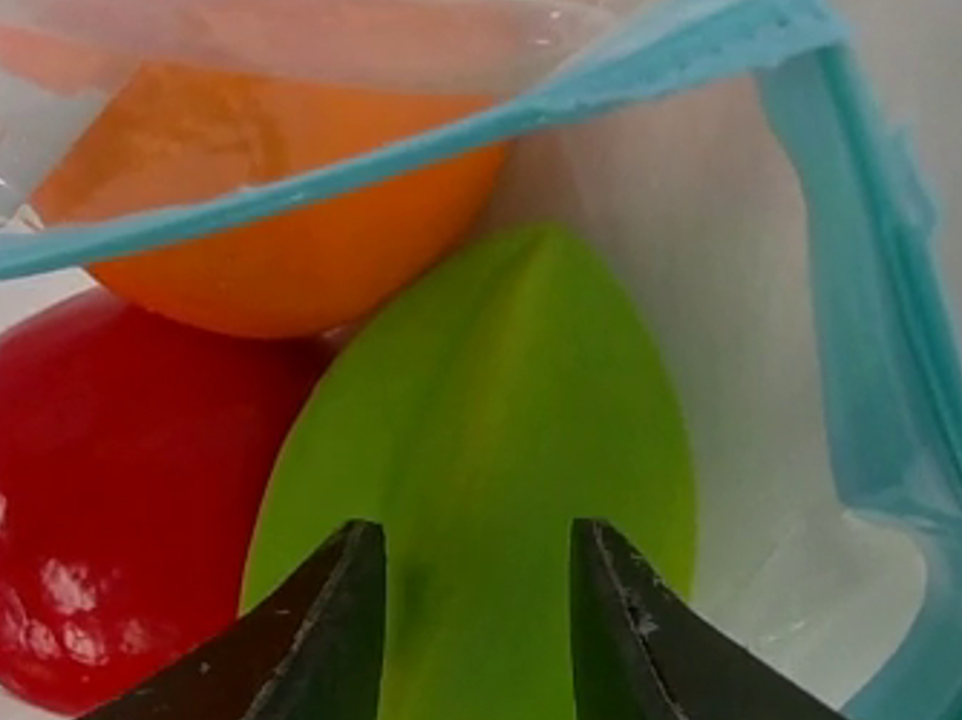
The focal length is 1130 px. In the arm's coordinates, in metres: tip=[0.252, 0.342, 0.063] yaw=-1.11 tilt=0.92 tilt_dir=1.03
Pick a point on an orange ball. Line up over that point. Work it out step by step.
Orange ball: pixel (188, 133)
Spot straight below the gripper: (475, 540)
Offset right in the image ≈ -0.033 m
Offset up in the image ≈ 0.052 m
Image right, in the arm's axes = (cos(yaw), sin(yaw)) = (cos(-1.11), sin(-1.11)) = (0.445, -0.896)
Image up, in the arm's axes = (-sin(yaw), cos(yaw)) = (0.896, 0.445)
Move = offset right × image right + offset up × image up = -0.033 × (0.445, -0.896) + 0.052 × (0.896, 0.445) = (0.032, 0.053) m
Goal = tip + move = (0.252, 0.342) + (0.032, 0.053) = (0.284, 0.395) m
Length of the move = √(0.032² + 0.053²) = 0.062 m
Lined up already (within 0.02 m)? 0.062 ≥ 0.02, so no
